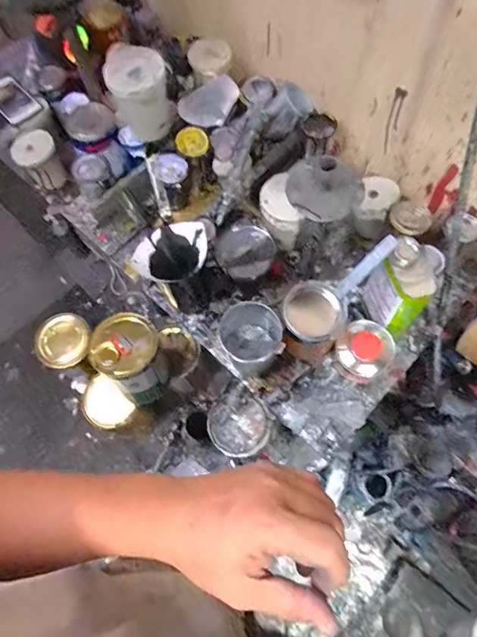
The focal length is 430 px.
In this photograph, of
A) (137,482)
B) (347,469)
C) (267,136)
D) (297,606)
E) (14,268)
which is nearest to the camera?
(297,606)

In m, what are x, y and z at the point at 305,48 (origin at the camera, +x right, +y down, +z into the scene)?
(0.134, -0.536, 0.857)

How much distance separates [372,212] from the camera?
838 millimetres

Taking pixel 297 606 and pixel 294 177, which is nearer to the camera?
pixel 297 606

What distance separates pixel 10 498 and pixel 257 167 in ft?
2.618

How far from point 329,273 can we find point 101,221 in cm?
50.7

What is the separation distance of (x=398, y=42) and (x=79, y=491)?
2.555 feet

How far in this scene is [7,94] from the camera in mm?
1084

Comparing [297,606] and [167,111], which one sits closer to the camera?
[297,606]

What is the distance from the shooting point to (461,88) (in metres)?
0.672

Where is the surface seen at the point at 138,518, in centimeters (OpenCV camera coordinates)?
(-7.1, 14.2, 30.5)

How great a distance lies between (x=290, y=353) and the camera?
2.777ft

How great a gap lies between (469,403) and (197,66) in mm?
953

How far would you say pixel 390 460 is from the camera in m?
1.036

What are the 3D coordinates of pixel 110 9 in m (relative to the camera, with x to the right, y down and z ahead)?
(-0.304, -0.731, 1.019)

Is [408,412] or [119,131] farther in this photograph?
[408,412]

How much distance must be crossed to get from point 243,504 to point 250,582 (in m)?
0.048

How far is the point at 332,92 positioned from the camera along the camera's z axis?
2.884ft

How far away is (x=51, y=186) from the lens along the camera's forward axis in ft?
3.442

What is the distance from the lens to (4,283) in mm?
1703

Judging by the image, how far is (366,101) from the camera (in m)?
0.824

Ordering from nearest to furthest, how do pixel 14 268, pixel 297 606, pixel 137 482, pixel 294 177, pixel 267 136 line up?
pixel 297 606 < pixel 137 482 < pixel 294 177 < pixel 267 136 < pixel 14 268

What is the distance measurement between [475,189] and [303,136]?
35.8cm
